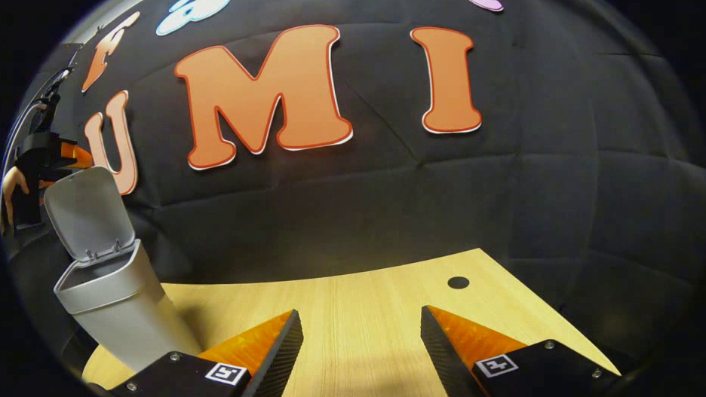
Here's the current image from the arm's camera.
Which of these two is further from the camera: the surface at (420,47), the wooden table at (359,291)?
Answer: The wooden table at (359,291).
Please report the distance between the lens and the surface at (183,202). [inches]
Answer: 18.9in.
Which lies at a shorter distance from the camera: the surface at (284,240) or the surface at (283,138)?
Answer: The surface at (283,138).
